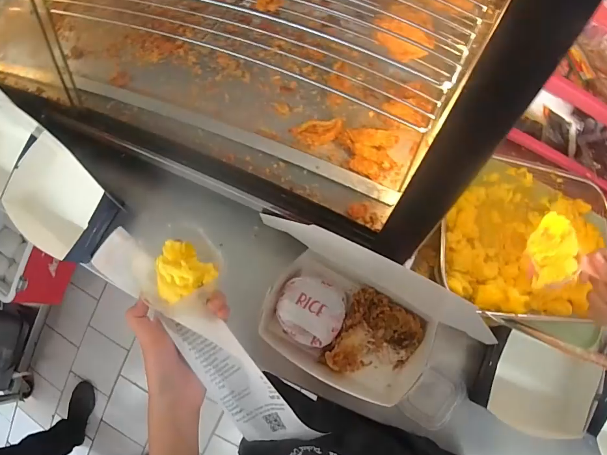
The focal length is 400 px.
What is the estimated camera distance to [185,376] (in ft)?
1.052

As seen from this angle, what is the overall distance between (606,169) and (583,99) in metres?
0.180

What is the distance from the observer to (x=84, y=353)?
1295mm

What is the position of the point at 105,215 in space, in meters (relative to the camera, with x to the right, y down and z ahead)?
(-0.269, -0.023, 0.501)

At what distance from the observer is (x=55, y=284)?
1.138m

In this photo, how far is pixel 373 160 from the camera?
401mm

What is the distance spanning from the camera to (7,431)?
48.91 inches

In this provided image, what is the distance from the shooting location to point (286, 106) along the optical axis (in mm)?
438

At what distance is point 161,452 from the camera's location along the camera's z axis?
30.5cm

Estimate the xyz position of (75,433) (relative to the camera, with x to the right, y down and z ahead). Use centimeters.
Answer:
(-87.6, 75.2, 118.9)

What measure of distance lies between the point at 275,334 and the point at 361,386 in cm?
12.6

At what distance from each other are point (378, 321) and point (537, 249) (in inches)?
9.32

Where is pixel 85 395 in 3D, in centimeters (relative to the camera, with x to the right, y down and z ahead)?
(-85.2, 62.5, 128.5)

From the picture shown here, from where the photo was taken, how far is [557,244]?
0.947 ft

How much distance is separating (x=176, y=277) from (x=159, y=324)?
46mm

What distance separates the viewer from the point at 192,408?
0.324 metres
